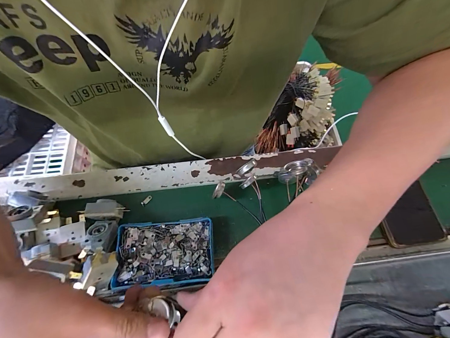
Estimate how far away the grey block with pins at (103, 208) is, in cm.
27.3
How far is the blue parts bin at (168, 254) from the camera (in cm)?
25.4
